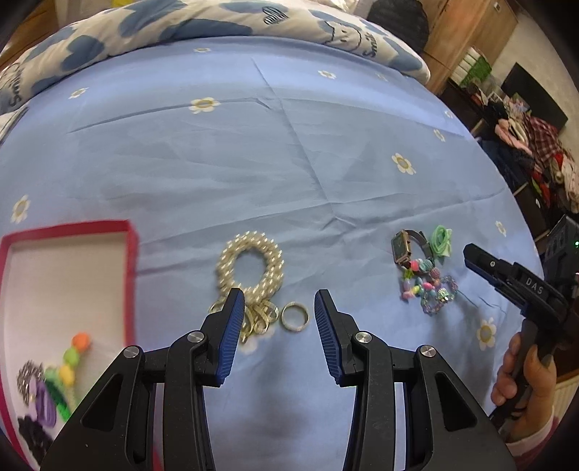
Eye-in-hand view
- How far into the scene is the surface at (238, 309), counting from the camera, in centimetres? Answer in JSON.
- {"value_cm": 10.7}
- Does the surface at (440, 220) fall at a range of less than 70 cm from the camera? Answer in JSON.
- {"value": true}
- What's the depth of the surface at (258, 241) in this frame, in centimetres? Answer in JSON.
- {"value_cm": 19.0}
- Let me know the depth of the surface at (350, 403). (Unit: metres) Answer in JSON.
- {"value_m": 0.143}
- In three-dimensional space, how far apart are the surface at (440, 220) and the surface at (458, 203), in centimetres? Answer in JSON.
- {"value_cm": 10.2}
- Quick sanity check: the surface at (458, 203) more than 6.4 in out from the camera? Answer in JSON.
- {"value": true}
